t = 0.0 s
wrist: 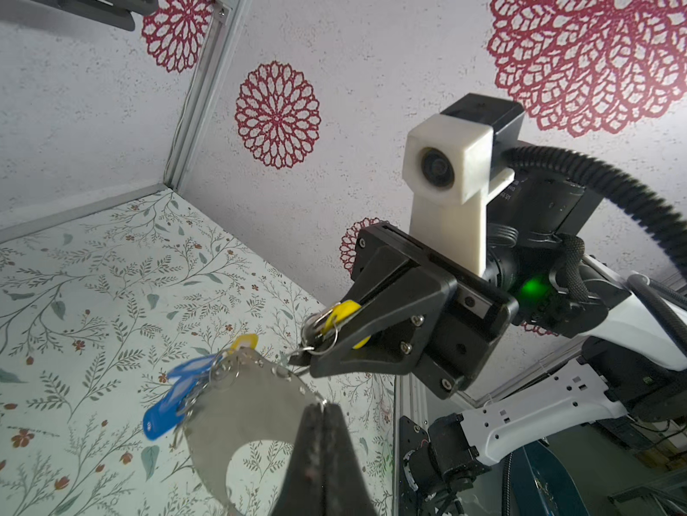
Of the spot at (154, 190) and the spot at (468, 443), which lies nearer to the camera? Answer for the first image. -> the spot at (468, 443)
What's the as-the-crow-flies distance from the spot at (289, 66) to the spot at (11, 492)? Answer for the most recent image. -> 71.4 centimetres
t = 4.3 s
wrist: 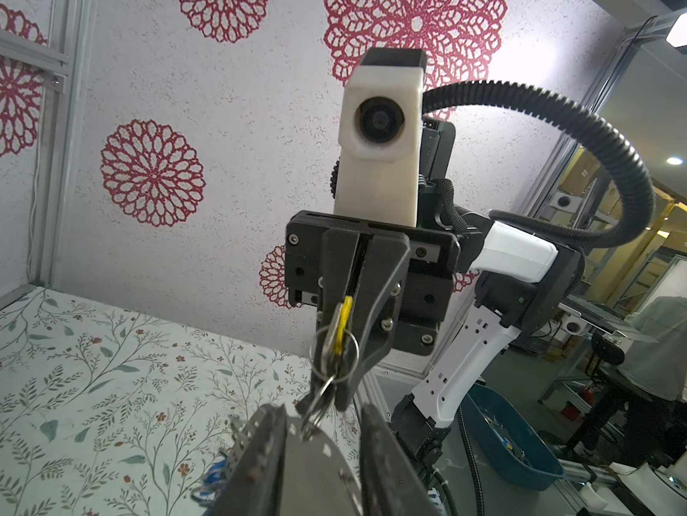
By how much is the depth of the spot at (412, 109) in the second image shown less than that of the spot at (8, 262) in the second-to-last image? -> 24.7 centimetres
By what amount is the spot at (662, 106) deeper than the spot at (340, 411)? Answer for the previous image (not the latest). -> 44.5 centimetres
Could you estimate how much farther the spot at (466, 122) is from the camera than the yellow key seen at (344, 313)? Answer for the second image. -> 56.7 centimetres
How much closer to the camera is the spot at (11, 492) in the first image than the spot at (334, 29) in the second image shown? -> 31.8 centimetres
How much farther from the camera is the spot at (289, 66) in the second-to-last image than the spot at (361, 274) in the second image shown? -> 46.2 centimetres
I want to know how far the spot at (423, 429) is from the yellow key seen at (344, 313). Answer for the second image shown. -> 46.6 centimetres
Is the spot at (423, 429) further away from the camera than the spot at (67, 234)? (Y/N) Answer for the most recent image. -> N
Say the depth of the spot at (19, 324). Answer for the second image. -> 46.2 centimetres
